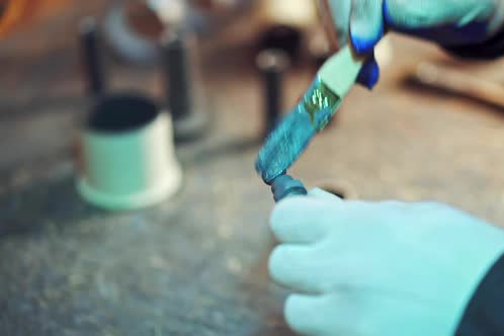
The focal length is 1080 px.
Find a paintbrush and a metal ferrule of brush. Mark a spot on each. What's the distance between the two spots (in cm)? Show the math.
Paintbrush: pixel (309, 114), depth ≈ 79.9 cm
Metal ferrule of brush: pixel (320, 103), depth ≈ 80.4 cm
Difference across the image ≈ 1.2 cm
Depth difference = 80.4 − 79.9 = 0.5 cm
Total distance = √(difference across the image² + depth difference²) = √(1.2² + 0.5²) = 1.3 cm
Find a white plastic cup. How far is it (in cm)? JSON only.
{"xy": [128, 154], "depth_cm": 107.9}
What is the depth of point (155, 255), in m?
1.025
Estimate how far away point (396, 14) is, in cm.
84.8
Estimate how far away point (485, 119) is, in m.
1.249
